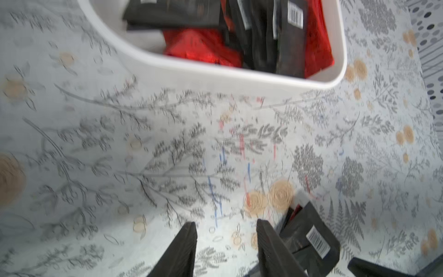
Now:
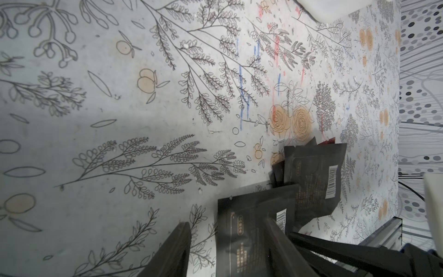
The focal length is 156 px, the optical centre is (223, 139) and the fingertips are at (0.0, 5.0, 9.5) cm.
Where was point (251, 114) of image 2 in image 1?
[224, 210]
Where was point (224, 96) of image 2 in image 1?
[198, 207]
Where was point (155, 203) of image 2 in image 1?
out of view
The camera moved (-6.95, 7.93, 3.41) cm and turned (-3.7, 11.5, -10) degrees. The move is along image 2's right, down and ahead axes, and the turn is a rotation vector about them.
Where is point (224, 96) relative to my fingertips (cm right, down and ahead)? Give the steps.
Match in image 1: (198, 207)
Lens distortion: small, but non-square pixels can throw off triangulation
Estimated depth ≈ 12.3 cm
Right of the camera ≈ 0.0 cm
Down from the camera ≈ -3.2 cm
Offset = (right, down, depth) - fingertips = (0.0, -3.2, 12.3) - (0.0, 5.0, 9.5) = (0.0, -8.2, 2.8) cm
If I closed now, would that point be between the fingertips? no
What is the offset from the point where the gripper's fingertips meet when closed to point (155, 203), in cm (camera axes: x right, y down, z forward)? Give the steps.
Match in image 1: out of view, so can't triangulate
Estimated depth ≈ 9.5 cm
Right of the camera ≈ -4.2 cm
Down from the camera ≈ 3.7 cm
Offset = (right, down, depth) - fingertips = (-4.2, 3.7, 9.5) - (0.0, 5.0, 9.5) = (-4.2, -1.3, 0.0) cm
If I closed now, would that point be between the fingertips? maybe
